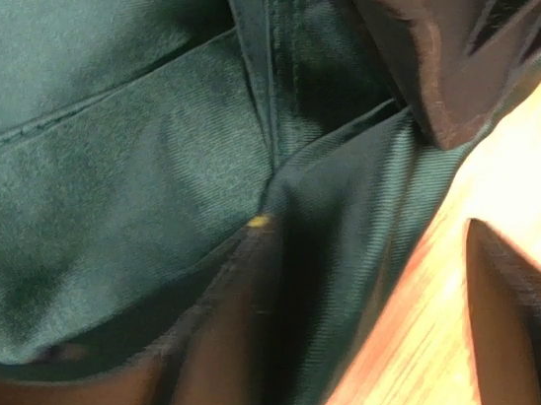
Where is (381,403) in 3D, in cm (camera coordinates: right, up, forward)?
(3.0, -5.3, 17.0)

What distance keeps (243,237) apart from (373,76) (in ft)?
0.181

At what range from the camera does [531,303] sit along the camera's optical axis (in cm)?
9.0

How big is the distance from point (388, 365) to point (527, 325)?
0.292 ft

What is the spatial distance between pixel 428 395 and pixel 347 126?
76 millimetres

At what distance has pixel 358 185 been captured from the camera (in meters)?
0.139

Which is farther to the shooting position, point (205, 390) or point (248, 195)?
point (248, 195)

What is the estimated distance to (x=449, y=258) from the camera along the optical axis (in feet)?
0.554

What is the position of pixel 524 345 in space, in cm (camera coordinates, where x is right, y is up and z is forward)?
(3.5, -2.0, 8.5)

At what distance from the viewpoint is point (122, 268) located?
15.1 cm

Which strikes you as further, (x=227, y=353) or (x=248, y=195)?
(x=248, y=195)

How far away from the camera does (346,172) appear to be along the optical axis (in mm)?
142

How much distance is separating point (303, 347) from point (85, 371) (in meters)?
0.079

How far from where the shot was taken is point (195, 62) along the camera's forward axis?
15.0 cm

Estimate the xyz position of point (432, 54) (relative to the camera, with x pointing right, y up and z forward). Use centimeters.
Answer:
(2.4, 2.2, 9.2)

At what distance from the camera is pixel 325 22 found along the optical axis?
0.497 feet

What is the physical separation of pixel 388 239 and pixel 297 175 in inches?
1.09

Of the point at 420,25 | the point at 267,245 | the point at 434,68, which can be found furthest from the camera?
the point at 267,245

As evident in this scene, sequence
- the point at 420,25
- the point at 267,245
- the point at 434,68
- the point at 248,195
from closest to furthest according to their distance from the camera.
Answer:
the point at 420,25, the point at 434,68, the point at 267,245, the point at 248,195

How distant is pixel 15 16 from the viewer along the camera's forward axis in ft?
0.479

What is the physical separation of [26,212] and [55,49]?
0.117 ft

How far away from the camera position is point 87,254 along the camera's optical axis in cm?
15.0

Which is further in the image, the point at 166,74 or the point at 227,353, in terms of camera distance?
the point at 166,74
